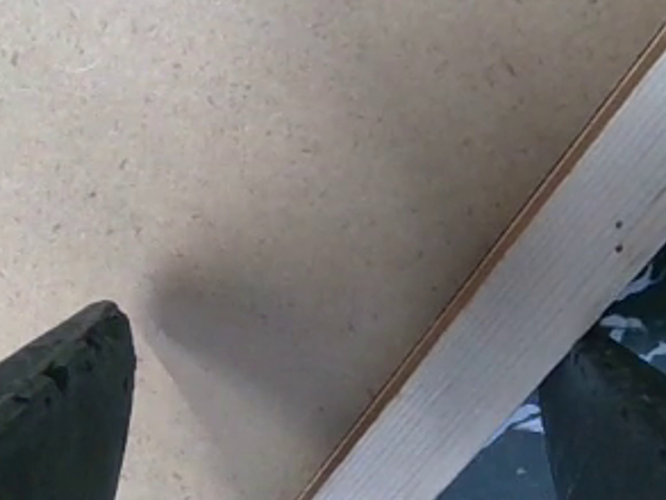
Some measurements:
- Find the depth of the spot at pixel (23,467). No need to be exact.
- about 10 centimeters
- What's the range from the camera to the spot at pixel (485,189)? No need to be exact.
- about 14 centimeters
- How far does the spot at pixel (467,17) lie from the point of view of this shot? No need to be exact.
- about 13 centimeters
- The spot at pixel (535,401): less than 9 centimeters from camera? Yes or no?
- no
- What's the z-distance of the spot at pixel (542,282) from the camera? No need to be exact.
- about 14 centimeters
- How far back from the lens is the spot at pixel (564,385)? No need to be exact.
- about 13 centimeters
